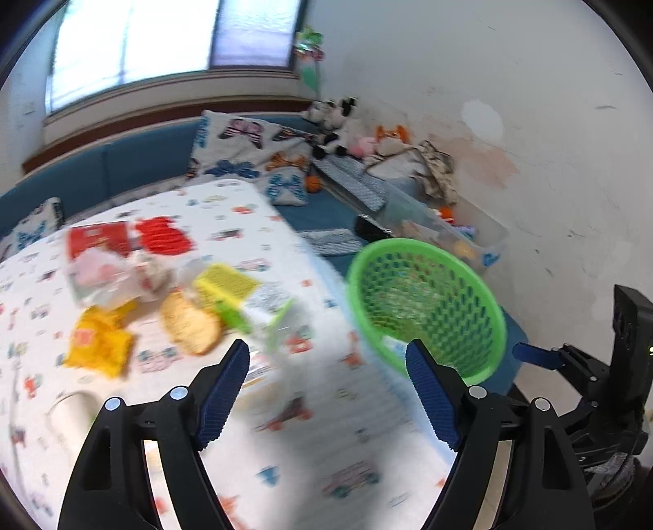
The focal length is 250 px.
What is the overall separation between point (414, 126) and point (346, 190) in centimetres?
45.5

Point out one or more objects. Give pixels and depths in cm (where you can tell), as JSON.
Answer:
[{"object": "cloth-covered table", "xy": [286, 428], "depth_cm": 19.4}, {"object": "red packet", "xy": [98, 239]}, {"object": "yellow label", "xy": [241, 294], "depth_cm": 22.9}, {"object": "green mesh basket", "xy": [429, 302]}, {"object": "yellow wrapper", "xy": [98, 338]}]

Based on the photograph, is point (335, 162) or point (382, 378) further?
point (335, 162)

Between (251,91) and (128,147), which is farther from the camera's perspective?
(251,91)

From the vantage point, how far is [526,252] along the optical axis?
69.3cm

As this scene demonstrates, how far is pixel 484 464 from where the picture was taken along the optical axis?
0.04 meters

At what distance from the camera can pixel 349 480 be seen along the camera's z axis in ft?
0.54

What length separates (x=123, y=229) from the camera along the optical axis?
27.3 cm

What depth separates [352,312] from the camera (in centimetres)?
30.2

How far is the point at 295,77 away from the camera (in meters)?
1.53

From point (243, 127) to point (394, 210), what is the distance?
2.564 ft

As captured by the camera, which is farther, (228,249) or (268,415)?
(228,249)

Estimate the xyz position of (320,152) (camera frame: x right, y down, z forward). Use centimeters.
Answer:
(-3.0, -65.7, 120.8)

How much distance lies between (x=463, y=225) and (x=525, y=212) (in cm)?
27.4

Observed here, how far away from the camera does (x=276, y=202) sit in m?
1.05

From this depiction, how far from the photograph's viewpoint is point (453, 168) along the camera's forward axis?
85.7 cm

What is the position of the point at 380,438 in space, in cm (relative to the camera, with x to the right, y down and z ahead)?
(5.1, 15.1, 19.7)

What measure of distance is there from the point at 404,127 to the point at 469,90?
0.39 m
